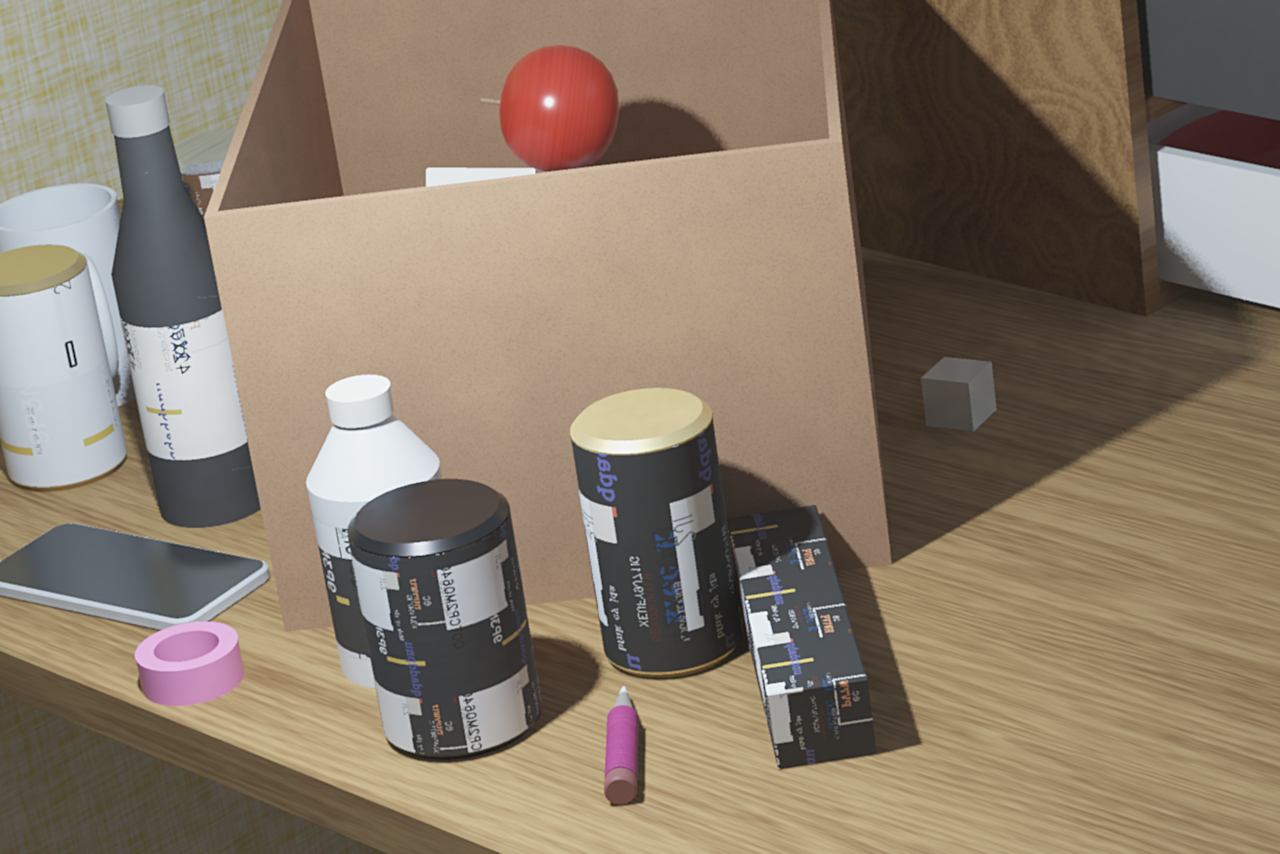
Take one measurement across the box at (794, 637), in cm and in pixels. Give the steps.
True span ≈ 4.7 cm
Opposite edges: (750, 648), (850, 624)
Span in pixels = sqrt((850 - 750)^2 + (648 - 624)^2) = 103 px
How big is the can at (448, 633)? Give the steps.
True span ≈ 12.7 cm
Opposite edges: (421, 481), (471, 756)
Span in pixels = sqrt((471 - 421)^2 + (756 - 481)^2) = 280 px
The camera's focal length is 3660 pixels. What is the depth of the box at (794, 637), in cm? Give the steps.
Distance = focal length * true span / span in pixels = 3660 * 4.7 / 103 = 167.0 cm
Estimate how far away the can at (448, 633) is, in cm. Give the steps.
Distance = focal length * true span / span in pixels = 3660 * 12.7 / 280 = 166.0 cm
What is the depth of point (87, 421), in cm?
198.4
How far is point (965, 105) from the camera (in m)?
2.058
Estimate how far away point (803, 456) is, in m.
1.758
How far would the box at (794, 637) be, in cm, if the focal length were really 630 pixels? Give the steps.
Distance = focal length * true span / span in pixels = 630 * 4.7 / 103 = 28.7 cm
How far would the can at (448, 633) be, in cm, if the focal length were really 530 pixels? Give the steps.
Distance = focal length * true span / span in pixels = 530 * 12.7 / 280 = 24.0 cm
